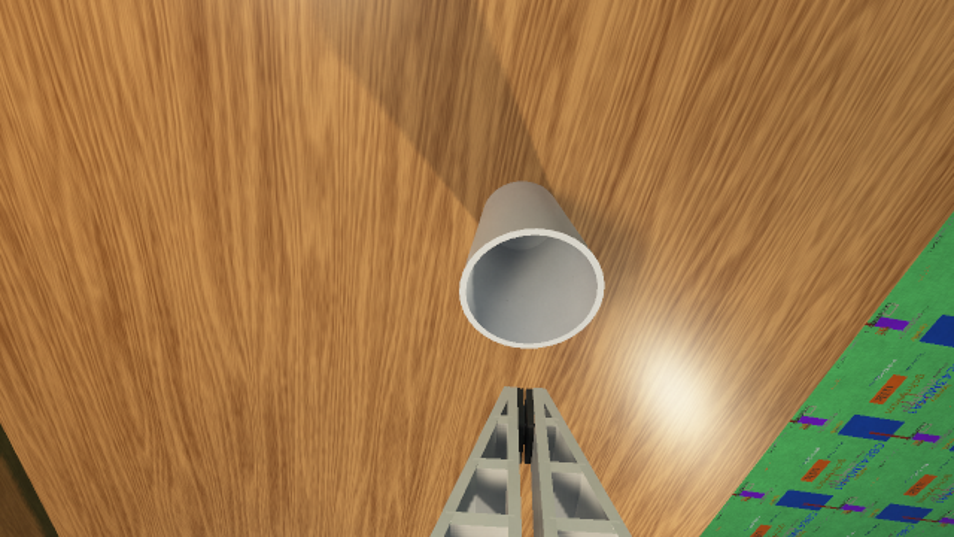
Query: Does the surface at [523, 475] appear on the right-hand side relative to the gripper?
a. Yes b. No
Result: a.
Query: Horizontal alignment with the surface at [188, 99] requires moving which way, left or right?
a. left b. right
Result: a.
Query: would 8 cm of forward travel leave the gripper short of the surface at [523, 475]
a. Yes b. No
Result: a.
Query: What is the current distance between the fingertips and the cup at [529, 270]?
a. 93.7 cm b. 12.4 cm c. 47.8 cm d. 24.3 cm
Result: b.
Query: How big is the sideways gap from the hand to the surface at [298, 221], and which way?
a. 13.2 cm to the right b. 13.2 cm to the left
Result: b.
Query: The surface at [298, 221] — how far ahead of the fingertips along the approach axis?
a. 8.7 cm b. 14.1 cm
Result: b.
